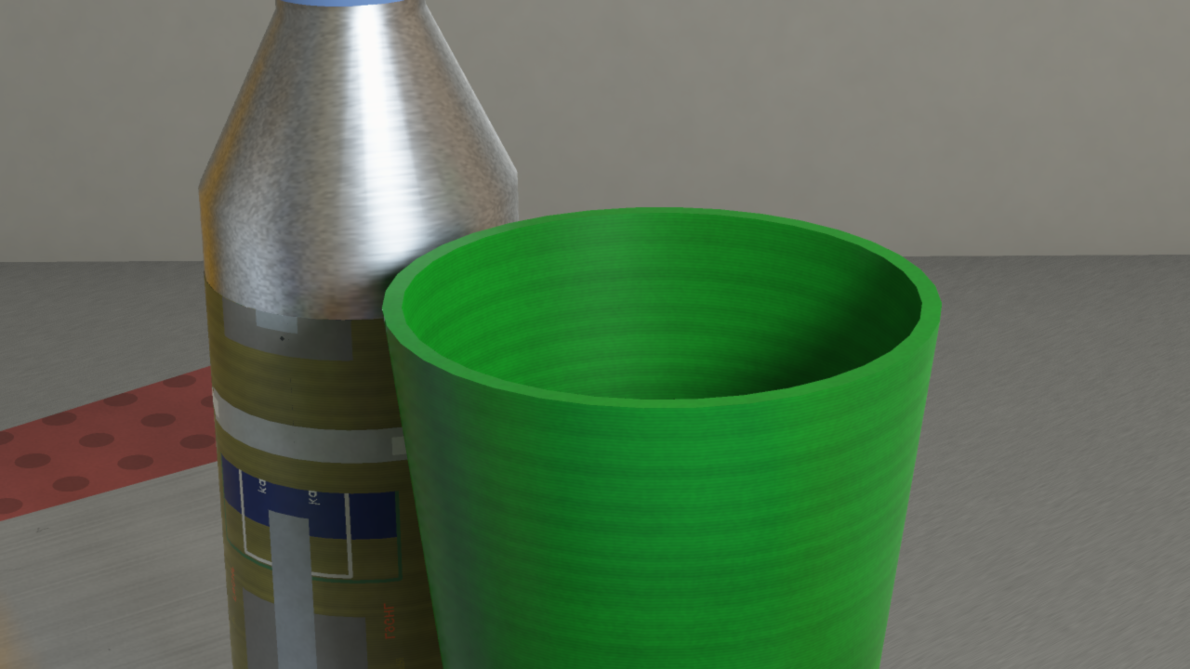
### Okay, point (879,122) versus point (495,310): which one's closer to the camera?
point (495,310)

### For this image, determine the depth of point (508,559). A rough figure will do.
about 0.4 m

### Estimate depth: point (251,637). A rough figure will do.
about 0.4 m

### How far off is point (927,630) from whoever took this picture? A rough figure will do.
about 2.0 m

